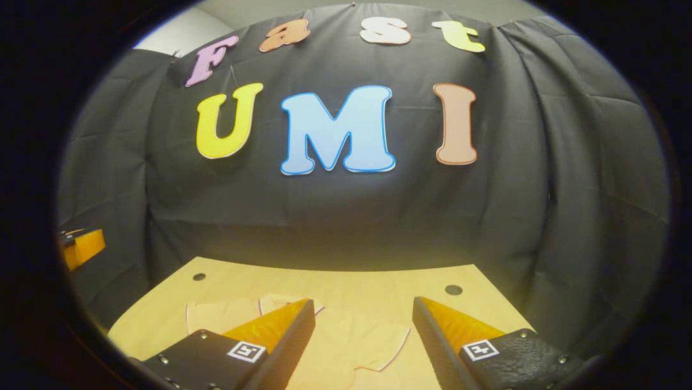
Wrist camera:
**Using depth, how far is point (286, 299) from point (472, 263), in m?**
It's about 0.656 meters.

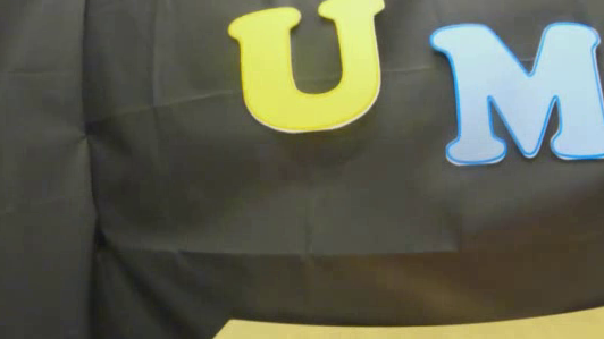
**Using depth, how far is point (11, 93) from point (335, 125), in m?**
It's about 0.855 meters.

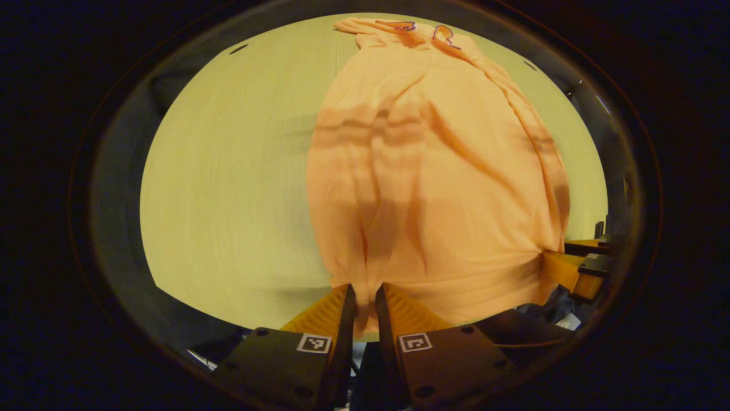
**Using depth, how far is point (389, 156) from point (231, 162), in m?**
It's about 0.175 meters.

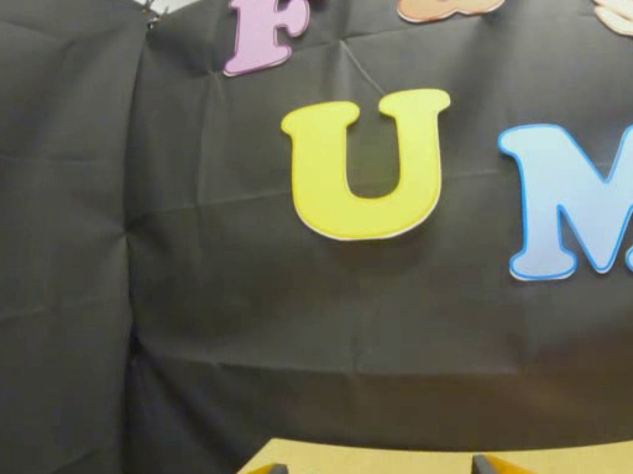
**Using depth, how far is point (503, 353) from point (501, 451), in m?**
It's about 0.239 meters.

